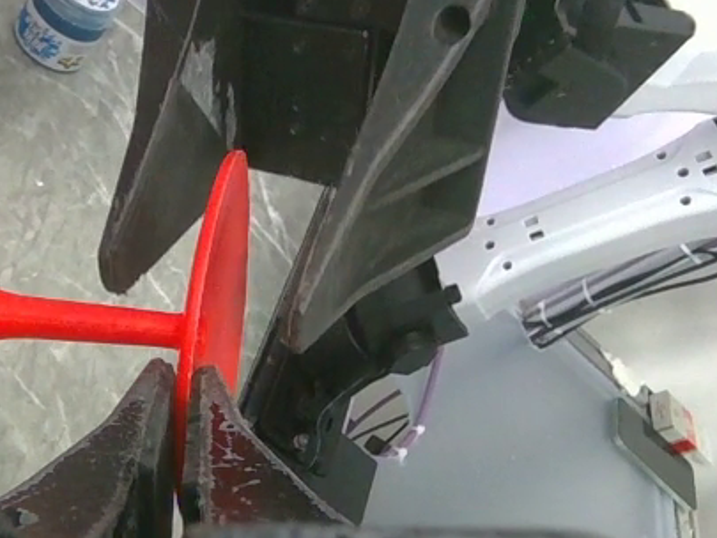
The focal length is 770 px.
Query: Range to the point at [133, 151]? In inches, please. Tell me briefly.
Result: The point at [133, 151] appears at a camera distance of 7.3 inches.
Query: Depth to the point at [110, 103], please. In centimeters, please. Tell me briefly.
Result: The point at [110, 103] sits 62.4 centimeters from the camera.
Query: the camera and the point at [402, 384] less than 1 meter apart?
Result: Yes.
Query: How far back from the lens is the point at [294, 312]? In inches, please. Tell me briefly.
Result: Looking through the camera, the point at [294, 312] is about 6.7 inches away.
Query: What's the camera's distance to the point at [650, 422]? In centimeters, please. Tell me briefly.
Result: Looking through the camera, the point at [650, 422] is about 100.0 centimeters away.
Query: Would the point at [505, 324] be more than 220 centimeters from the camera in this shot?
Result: No.
